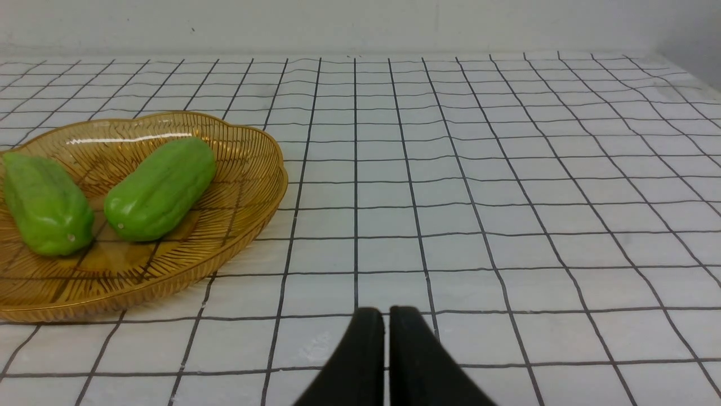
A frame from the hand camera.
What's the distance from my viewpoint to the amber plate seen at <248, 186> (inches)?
16.9 inches
